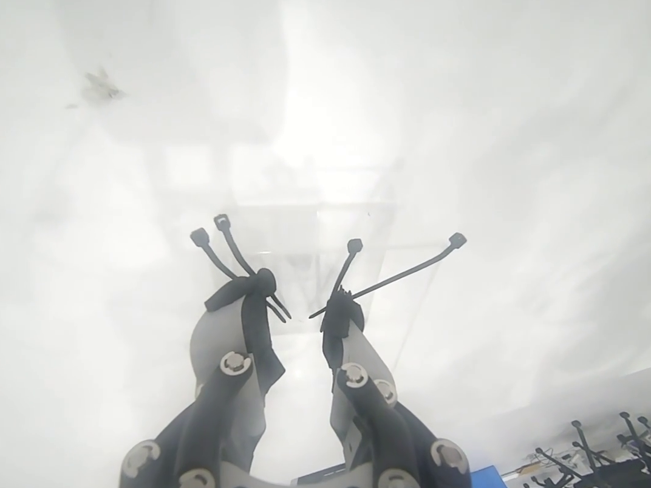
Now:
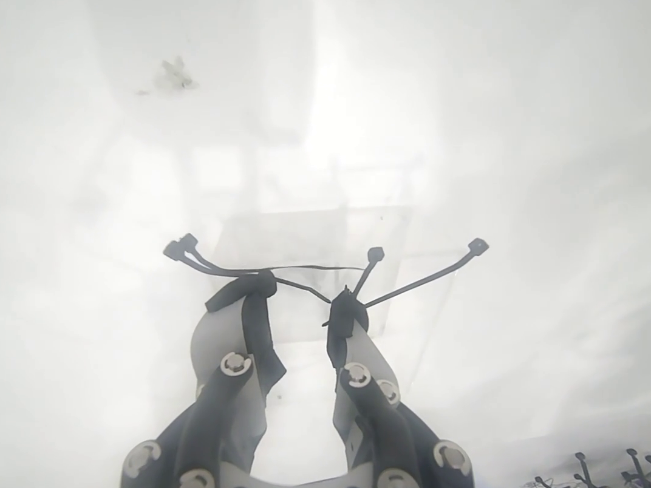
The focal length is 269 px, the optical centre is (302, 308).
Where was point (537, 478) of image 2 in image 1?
[537, 449]
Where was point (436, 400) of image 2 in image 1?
[415, 382]
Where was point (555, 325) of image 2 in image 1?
[516, 297]
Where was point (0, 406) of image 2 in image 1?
out of view
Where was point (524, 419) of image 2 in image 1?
[504, 392]
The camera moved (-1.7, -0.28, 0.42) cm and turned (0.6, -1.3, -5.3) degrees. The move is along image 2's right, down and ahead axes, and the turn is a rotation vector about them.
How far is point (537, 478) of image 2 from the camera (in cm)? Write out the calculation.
In image 1: (537, 449)
Lens distortion: small
With the camera's turn undone = (537, 449) rotated by (-0.6, 1.3, 5.3) degrees = (535, 477)
Parallax in x = 535 - 537 = -2 px, too small to triangulate
Depth by eye: about 264.7 cm
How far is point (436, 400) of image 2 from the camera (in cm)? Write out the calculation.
In image 1: (415, 382)
Lens distortion: small
With the camera's turn undone = (415, 382) rotated by (-0.6, 1.3, 5.3) degrees = (415, 396)
Parallax in x = 415 - 436 = -21 px
Pixels from centre = 415 - 302 = 113 px
Depth = (focal length * move right - pixels from centre * move ahead) / parallax = (269 * (-1.7) - 113 * 0.42) / (-21) = (-457.3 - 47.46) / (-21) = -504.76 / (-21) = 24.0 cm
